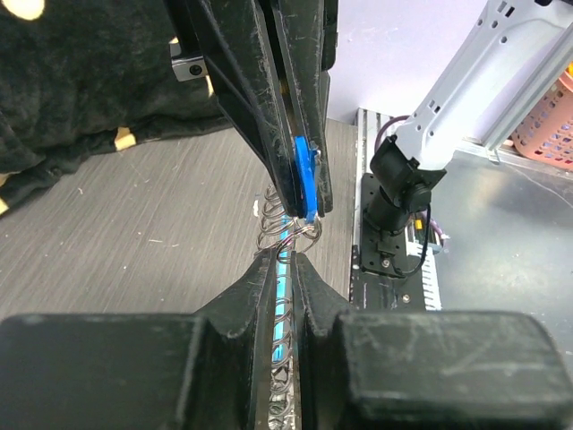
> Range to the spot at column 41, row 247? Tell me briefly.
The range from the camera to the spot at column 41, row 247 is 427 millimetres.
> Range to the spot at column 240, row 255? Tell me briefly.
The range from the camera to the spot at column 240, row 255 is 476 millimetres.
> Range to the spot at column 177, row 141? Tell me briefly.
The range from the camera to the spot at column 177, row 141 is 593 millimetres.
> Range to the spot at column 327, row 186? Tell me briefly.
The range from the camera to the spot at column 327, row 186 is 125 millimetres.
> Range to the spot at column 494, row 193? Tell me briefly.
The range from the camera to the spot at column 494, row 193 is 667 millimetres.
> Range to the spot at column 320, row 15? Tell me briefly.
The range from the camera to the spot at column 320, row 15 is 113 millimetres.
